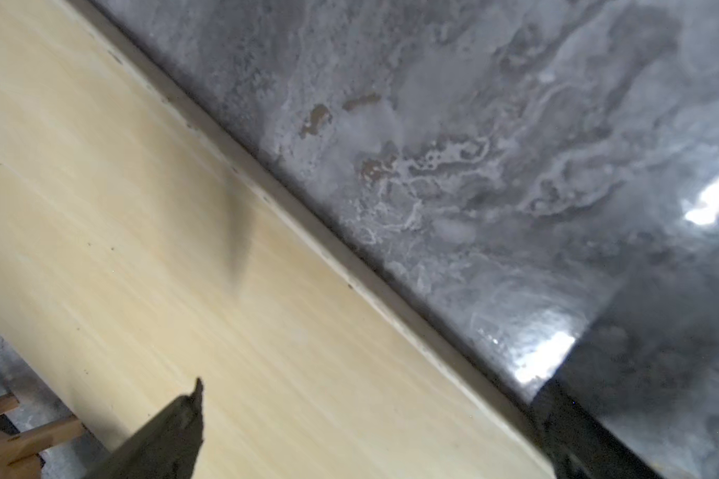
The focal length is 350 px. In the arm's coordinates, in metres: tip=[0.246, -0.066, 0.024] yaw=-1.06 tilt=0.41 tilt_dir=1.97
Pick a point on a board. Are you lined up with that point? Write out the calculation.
Board: at (132, 251)
Spot straight below the gripper: (400, 368)
Gap right in the image ≈ -0.119 m
Gap up in the image ≈ 0.012 m
Image right, in the arm's axes = (cos(yaw), sin(yaw)) = (cos(-1.06), sin(-1.06)) = (0.489, -0.872)
Image up, in the arm's axes = (-sin(yaw), cos(yaw)) = (0.872, 0.489)
Move = gap right * image right + gap up * image up = -0.119 * (0.489, -0.872) + 0.012 * (0.872, 0.489) = (-0.048, 0.110) m
New position = tip + move = (0.246, -0.066) + (-0.048, 0.110) = (0.198, 0.044) m
Distance to move = sqrt((-0.048)^2 + 0.110^2) = 0.120 m
Lined up (within 0.02 m)? 0.120 >= 0.02, so no
